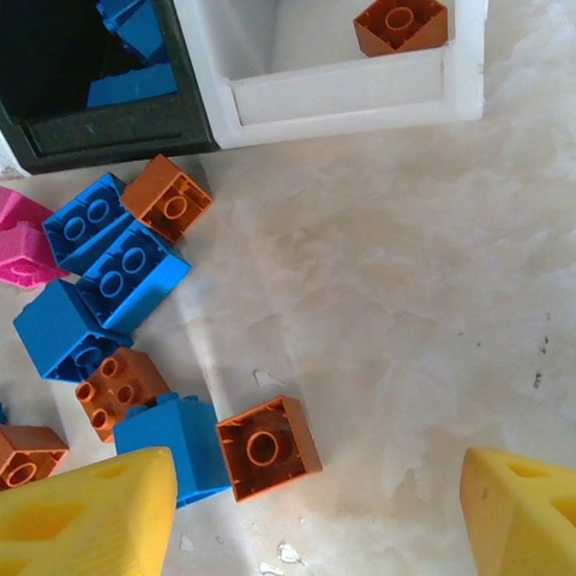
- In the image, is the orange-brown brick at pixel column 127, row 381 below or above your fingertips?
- above
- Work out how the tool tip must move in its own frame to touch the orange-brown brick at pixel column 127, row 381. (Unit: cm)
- 8.6 cm left / 5.7 cm down / 10.7 cm forward
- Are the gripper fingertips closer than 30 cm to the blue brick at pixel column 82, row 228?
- yes
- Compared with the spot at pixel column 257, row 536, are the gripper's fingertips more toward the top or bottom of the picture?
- top
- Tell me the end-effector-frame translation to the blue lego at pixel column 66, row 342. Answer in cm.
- 11.4 cm left / 4.2 cm down / 11.6 cm forward
